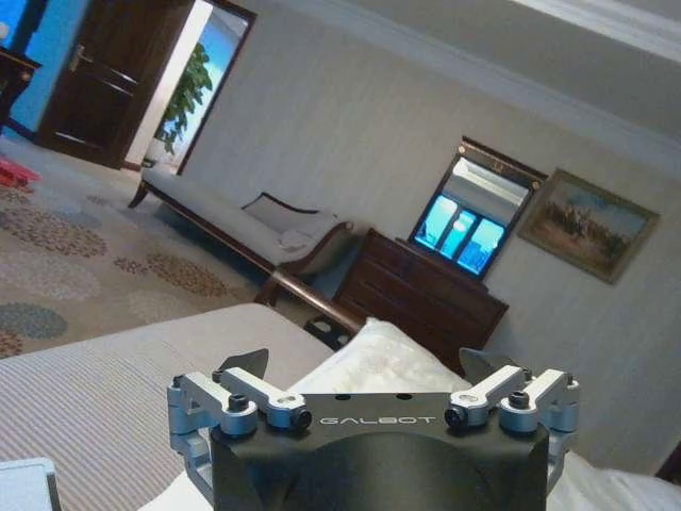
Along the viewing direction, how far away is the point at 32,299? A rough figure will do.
6 ft
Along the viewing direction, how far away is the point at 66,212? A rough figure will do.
9 ft
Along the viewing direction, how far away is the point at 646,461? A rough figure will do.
10 ft
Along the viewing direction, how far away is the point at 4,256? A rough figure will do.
6 ft
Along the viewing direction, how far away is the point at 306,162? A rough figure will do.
13 ft
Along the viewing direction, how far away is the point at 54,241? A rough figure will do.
8 ft
